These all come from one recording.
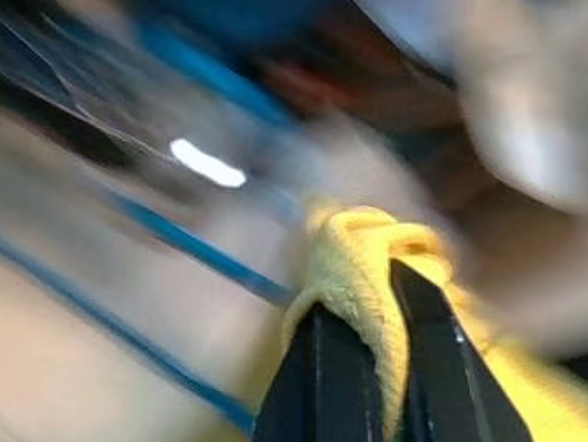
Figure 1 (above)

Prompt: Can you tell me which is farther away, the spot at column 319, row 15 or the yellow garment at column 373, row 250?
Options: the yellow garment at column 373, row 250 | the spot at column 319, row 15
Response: the spot at column 319, row 15

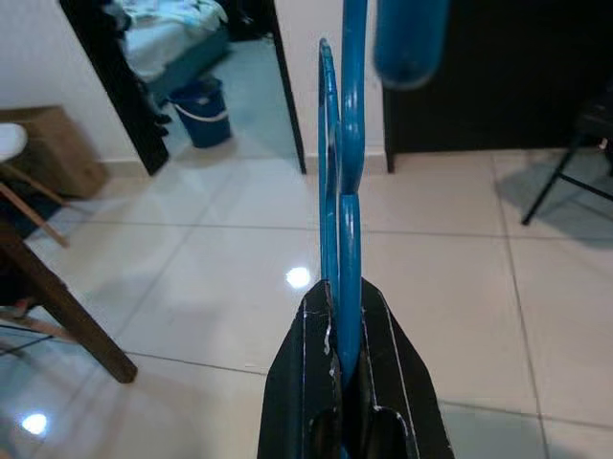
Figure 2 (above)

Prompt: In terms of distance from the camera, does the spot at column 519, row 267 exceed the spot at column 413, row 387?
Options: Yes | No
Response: Yes

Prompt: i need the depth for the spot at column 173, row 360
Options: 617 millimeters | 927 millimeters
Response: 927 millimeters

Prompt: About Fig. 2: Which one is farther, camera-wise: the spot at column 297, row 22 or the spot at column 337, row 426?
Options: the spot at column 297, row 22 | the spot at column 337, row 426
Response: the spot at column 297, row 22

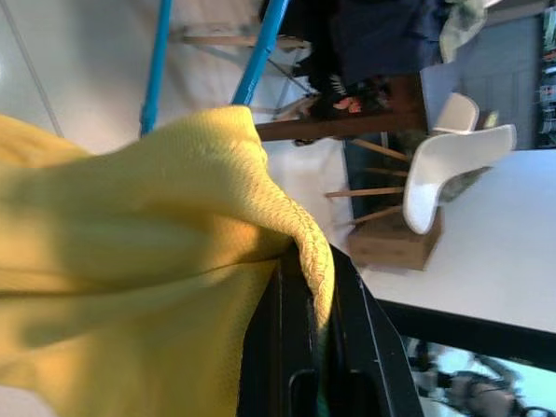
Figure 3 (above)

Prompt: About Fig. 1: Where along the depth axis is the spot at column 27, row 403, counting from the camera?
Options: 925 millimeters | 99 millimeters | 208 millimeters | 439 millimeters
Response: 925 millimeters

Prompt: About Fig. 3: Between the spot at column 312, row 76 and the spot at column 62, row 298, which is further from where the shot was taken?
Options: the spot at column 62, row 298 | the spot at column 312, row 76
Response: the spot at column 312, row 76

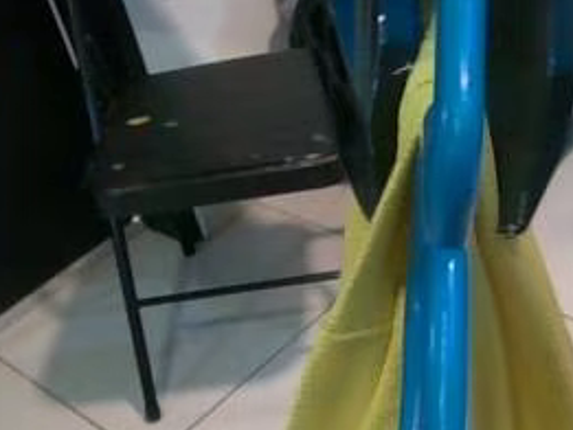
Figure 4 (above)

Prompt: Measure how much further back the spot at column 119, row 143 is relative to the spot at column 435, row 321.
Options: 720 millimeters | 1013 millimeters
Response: 1013 millimeters

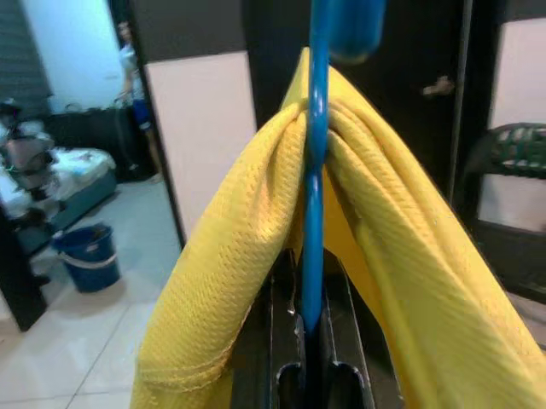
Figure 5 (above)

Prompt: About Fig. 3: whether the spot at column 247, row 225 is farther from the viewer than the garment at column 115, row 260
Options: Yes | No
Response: No

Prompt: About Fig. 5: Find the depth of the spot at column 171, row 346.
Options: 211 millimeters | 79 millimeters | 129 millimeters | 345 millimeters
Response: 79 millimeters

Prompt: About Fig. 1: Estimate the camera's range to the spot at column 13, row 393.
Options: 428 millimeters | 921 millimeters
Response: 921 millimeters

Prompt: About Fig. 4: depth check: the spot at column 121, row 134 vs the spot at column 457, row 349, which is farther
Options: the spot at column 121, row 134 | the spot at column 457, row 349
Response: the spot at column 121, row 134

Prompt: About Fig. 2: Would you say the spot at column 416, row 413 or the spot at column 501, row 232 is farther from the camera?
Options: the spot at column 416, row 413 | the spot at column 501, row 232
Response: the spot at column 501, row 232

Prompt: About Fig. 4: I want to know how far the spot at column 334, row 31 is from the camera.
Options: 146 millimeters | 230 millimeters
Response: 146 millimeters

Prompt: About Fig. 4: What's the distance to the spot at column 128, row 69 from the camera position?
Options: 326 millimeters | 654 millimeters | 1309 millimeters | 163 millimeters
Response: 1309 millimeters

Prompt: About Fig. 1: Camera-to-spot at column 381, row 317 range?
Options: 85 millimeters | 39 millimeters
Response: 85 millimeters

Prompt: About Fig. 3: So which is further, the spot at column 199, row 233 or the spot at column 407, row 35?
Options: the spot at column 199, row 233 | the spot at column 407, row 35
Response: the spot at column 407, row 35

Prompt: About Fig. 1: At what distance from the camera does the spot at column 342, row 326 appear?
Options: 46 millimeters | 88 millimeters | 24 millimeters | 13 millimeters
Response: 88 millimeters

